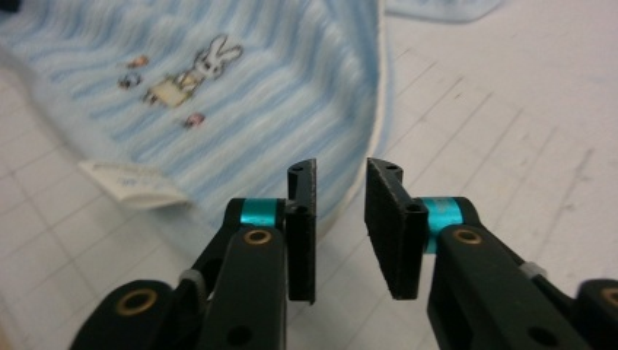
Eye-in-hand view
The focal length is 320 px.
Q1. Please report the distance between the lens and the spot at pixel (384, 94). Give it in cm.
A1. 17cm

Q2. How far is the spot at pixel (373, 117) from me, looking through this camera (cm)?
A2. 17cm

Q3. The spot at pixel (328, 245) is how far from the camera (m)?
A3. 0.13m

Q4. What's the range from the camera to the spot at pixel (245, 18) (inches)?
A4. 8in

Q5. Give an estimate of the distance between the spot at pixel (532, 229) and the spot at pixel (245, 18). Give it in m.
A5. 0.20m

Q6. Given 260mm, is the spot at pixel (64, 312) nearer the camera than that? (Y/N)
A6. Y

